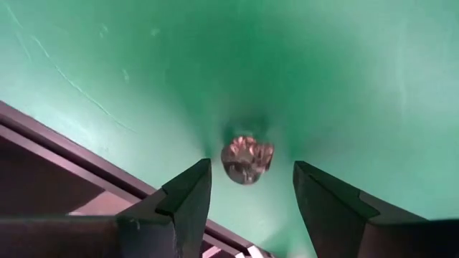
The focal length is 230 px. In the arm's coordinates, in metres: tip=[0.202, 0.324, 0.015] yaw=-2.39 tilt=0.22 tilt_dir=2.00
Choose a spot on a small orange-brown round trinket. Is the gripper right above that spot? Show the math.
Small orange-brown round trinket: at (247, 159)
Spot straight below the gripper: (254, 155)
Gap right in the picture ≈ -0.003 m
Gap up in the picture ≈ 0.008 m
Picture right, in the arm's axes = (cos(yaw), sin(yaw)) = (cos(-2.39), sin(-2.39)) = (-0.731, -0.683)
Picture up, in the arm's axes = (-sin(yaw), cos(yaw)) = (0.683, -0.731)
Move = gap right * picture right + gap up * picture up = -0.003 * (-0.731, -0.683) + 0.008 * (0.683, -0.731) = (0.008, -0.004) m
New position = tip + move = (0.202, 0.324) + (0.008, -0.004) = (0.210, 0.320) m
Distance to move = sqrt(0.008^2 + (-0.004)^2) = 0.009 m
Lined up (within 0.02 m)? 0.009 < 0.02, so yes
